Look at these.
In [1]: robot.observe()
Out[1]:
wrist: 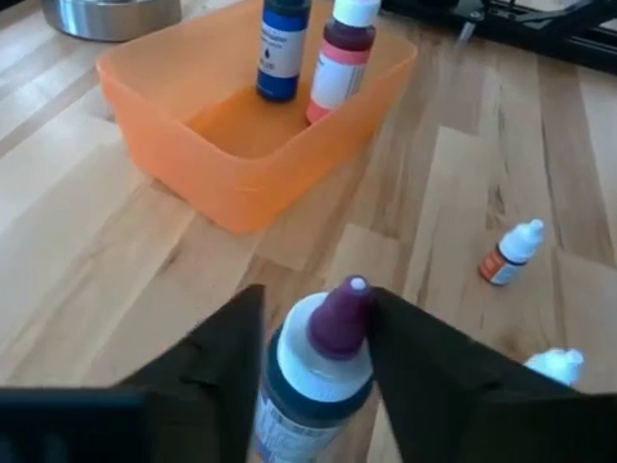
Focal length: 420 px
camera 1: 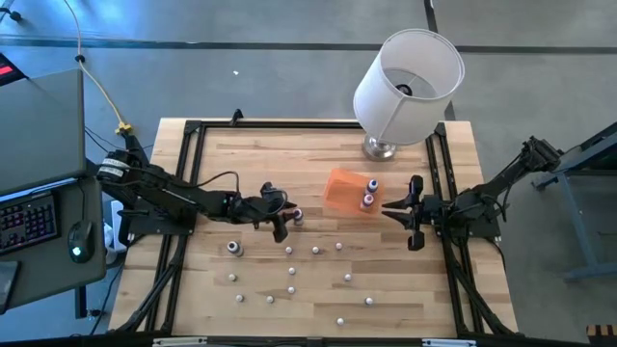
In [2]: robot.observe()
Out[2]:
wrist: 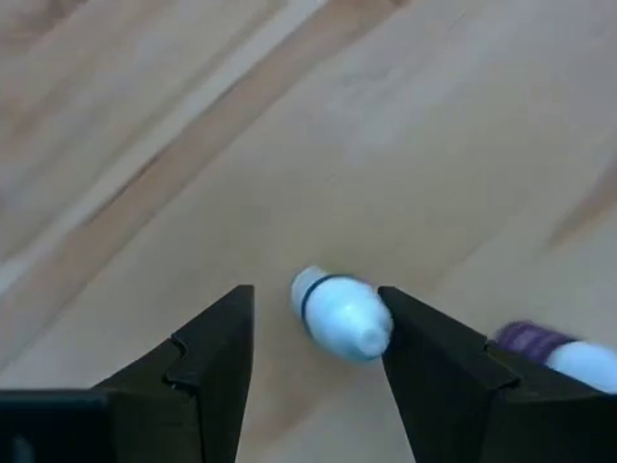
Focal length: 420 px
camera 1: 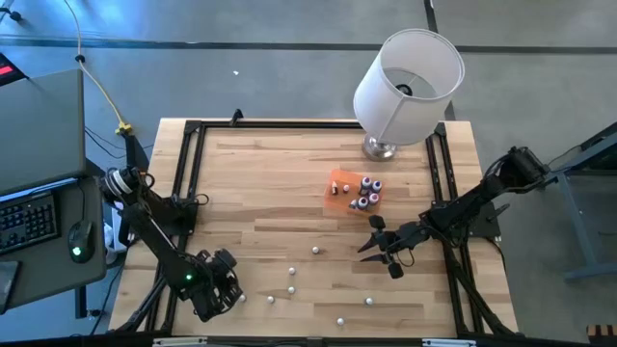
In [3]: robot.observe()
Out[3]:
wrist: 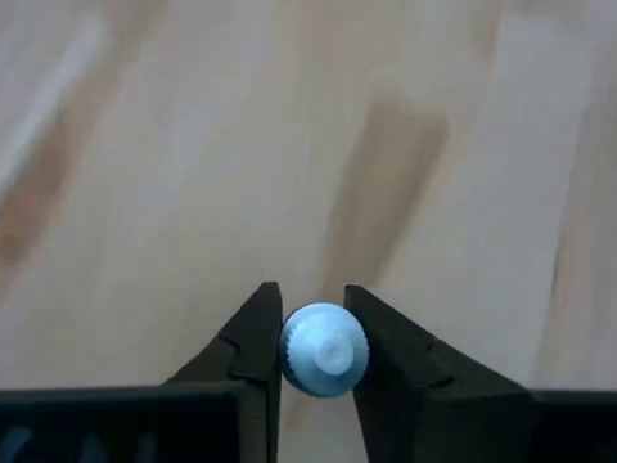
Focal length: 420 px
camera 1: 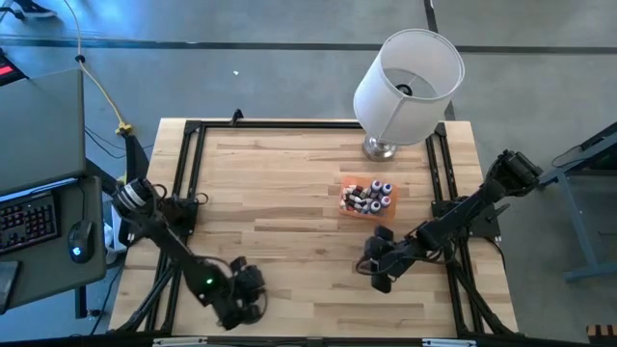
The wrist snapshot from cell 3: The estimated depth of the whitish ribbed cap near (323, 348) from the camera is 71 millimeters.
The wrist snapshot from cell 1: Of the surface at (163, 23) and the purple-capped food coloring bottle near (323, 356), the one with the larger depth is the surface at (163, 23).
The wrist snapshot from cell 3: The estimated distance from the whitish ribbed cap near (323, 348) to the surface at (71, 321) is 83 millimeters.
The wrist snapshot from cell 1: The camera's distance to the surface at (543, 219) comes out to 312 millimeters.
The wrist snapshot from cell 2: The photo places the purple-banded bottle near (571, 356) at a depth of 118 millimeters.
